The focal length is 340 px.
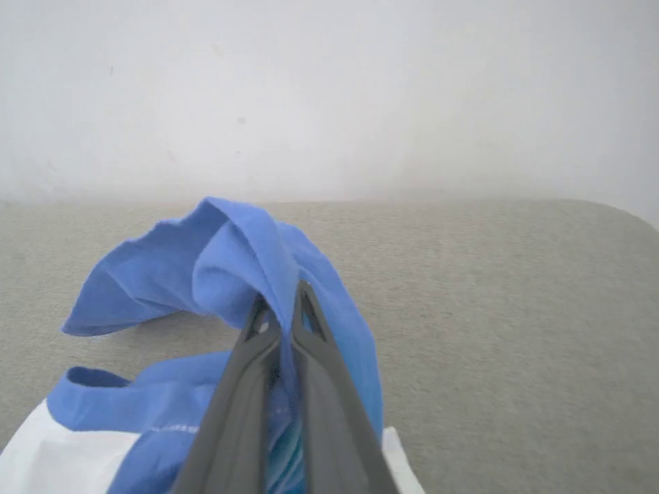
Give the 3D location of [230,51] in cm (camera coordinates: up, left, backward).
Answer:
(22.5, 11.4, -37.5)

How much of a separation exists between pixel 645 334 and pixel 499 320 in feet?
0.38

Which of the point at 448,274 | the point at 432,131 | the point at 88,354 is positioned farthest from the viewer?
the point at 432,131

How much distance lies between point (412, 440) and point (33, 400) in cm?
28.3

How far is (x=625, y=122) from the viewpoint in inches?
17.53

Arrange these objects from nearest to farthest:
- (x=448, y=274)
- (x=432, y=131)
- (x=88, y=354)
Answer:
(x=88, y=354)
(x=448, y=274)
(x=432, y=131)

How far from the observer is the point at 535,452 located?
225mm

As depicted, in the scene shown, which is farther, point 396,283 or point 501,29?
point 501,29

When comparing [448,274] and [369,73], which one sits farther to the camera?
[369,73]

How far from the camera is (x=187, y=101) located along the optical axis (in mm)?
418

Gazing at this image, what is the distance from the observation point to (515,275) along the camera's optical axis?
0.33 meters

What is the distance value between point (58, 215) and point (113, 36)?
0.24 meters

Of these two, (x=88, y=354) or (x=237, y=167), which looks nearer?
(x=88, y=354)

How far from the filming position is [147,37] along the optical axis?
36.0 centimetres

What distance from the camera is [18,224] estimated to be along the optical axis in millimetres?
405

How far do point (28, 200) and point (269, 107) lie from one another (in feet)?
1.59

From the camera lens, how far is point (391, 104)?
42.8 cm

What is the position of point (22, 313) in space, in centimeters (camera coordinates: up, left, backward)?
(-6.5, 29.9, -29.2)

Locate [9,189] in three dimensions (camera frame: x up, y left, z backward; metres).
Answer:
(0.102, 0.562, -0.521)

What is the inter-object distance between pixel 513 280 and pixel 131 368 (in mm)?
337

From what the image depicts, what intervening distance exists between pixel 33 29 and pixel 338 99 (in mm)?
371

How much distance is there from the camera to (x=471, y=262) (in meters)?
0.34

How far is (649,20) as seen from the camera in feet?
1.18
